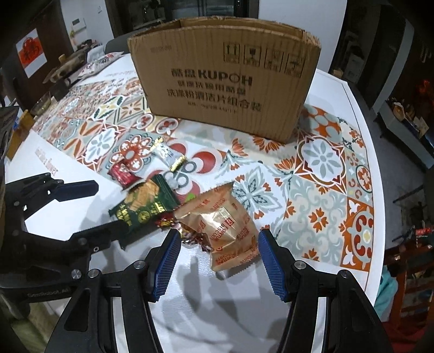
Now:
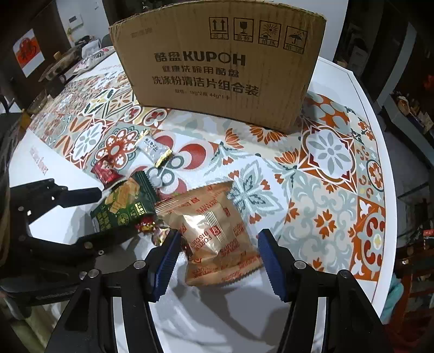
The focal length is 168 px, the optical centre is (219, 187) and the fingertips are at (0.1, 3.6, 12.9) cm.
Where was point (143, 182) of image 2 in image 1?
[161, 184]
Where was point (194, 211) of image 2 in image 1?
[208, 210]
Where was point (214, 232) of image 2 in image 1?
[228, 223]
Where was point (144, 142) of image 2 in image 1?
[160, 148]
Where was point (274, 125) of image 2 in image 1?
[274, 136]
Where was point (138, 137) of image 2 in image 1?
[152, 143]
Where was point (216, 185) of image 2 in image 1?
[221, 186]
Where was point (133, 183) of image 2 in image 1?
[152, 184]
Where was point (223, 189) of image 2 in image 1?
[227, 188]
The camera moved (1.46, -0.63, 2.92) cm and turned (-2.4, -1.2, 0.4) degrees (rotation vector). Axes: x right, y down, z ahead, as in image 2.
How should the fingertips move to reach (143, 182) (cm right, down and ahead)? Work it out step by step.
Same point in image 1: (161, 184)
Lens distortion: too large to triangulate
Depth by eye ≈ 15.6 cm
Right of the camera ≈ -7.7 cm
Down from the camera ≈ -0.5 cm
From the fingertips = (right, down, depth) - fingertips = (-7.7, -0.5, 15.6) - (0.1, 3.6, 12.9) = (-7.8, -4.1, 2.7) cm
Would closing now pinch that exact spot? no
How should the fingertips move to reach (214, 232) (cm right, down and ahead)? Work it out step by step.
Same point in image 1: (228, 223)
Lens distortion: small
With the camera's turn undone = (228, 223) rotated by (2.4, 1.2, -0.4) degrees = (232, 216)
Parallax in x = 232 - 214 = 18 px
Pixels from centre = 232 - 219 = 13 px
Depth = (focal length × move right - pixels from centre × move ahead) / parallax = (168 × 1.46 - 13 × 2.92) / 18 = (245.28 - 37.96) / 18 = 207.32 / 18 = 11.5 cm
Right of the camera = (x - centre x) × depth / focal length = (214 - 219) × 11.5 / 168 = -0.3 cm
Down from the camera = (y - centre y) × depth / focal length = (232 - 187) × 11.5 / 168 = 3.1 cm
From the fingertips = (right, down, depth) - fingertips = (-0.3, 3.1, 11.5) - (0.1, 3.6, 12.9) = (-0.4, -0.5, -1.4) cm
Would closing now pinch that exact spot? yes
